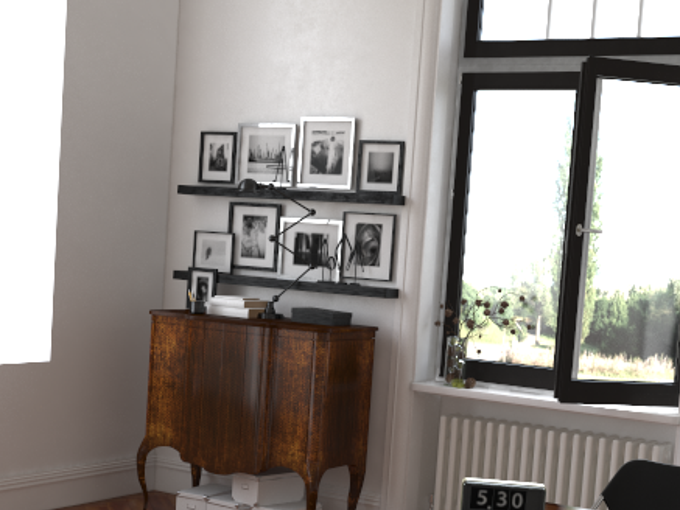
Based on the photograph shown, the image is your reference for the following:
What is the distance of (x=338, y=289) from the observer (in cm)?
790

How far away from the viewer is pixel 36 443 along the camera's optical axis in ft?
25.7

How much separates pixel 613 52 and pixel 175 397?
309 centimetres

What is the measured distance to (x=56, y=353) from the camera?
7953 millimetres

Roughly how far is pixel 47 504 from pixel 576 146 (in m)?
3.63

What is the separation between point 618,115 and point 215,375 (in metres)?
2.58

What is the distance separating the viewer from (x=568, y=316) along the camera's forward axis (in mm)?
7035

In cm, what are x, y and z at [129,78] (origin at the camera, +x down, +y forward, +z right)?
(-105, 838, -126)

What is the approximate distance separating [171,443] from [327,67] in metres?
2.37

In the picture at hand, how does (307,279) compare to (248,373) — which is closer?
(248,373)

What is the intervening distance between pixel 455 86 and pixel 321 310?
1500 millimetres

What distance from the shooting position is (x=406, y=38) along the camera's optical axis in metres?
7.91

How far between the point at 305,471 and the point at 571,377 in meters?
1.52

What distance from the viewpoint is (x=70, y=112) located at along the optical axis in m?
7.95

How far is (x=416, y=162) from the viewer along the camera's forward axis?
782 cm

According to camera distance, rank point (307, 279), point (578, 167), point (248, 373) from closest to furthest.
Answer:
point (578, 167)
point (248, 373)
point (307, 279)

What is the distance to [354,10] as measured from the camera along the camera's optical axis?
809 centimetres

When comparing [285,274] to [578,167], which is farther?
[285,274]

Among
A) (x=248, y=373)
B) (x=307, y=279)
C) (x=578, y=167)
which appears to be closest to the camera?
(x=578, y=167)

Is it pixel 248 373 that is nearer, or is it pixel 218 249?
pixel 248 373

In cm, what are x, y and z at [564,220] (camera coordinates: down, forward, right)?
(-19, 768, 123)

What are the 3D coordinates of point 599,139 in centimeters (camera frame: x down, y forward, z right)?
(-58, 708, 131)

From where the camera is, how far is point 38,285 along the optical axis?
796 cm
